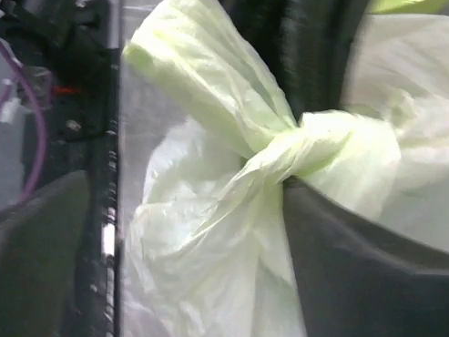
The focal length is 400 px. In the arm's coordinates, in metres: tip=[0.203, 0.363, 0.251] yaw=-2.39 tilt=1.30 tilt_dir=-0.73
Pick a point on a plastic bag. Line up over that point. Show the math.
Plastic bag: at (207, 247)
Spot straight below the gripper: (266, 256)
Gap right in the picture ≈ 0.004 m
Gap up in the picture ≈ -0.020 m (measured parallel to the ground, though from here the point appears above the landing spot)
Picture right, in the arm's axes = (cos(yaw), sin(yaw)) = (cos(-2.39), sin(-2.39)) = (-0.731, -0.683)
Picture up, in the arm's axes = (-sin(yaw), cos(yaw)) = (0.683, -0.731)
Move = gap right · picture right + gap up · picture up = 0.004 · (-0.731, -0.683) + (-0.020) · (0.683, -0.731) = (-0.017, 0.012) m
Target = tip + move = (0.203, 0.363) + (-0.017, 0.012) = (0.186, 0.375) m
Distance to move = √((-0.017)² + 0.012²) = 0.021 m
Lined up to begin with (within 0.02 m)? 0.021 ≥ 0.02, so no
